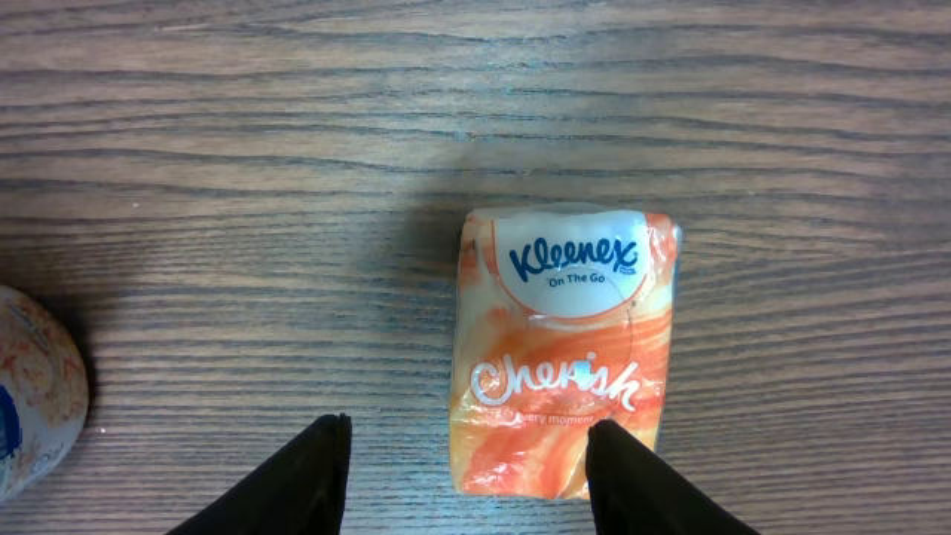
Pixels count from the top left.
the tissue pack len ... 7.5 centimeters.
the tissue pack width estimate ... 5.2 centimeters.
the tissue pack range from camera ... 11.6 centimeters.
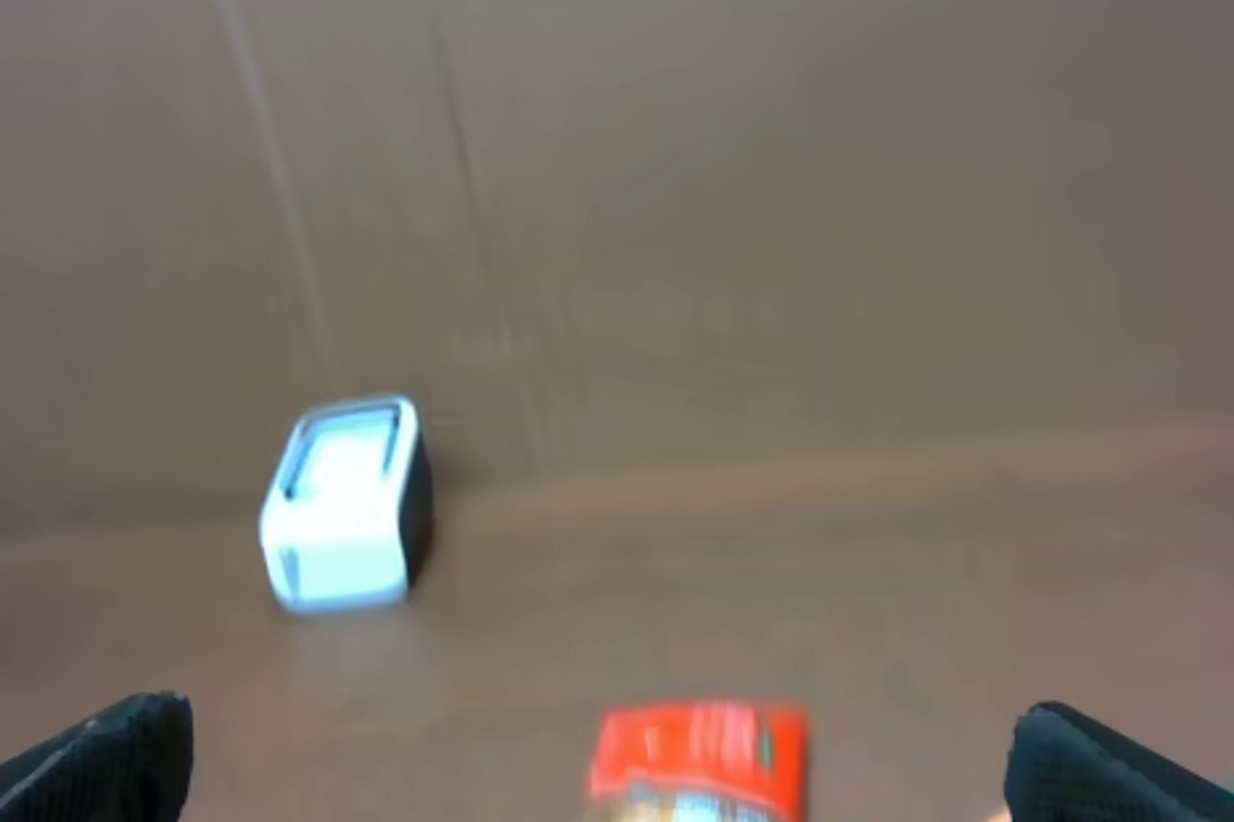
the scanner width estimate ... 10.9 centimeters.
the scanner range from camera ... 52.7 centimeters.
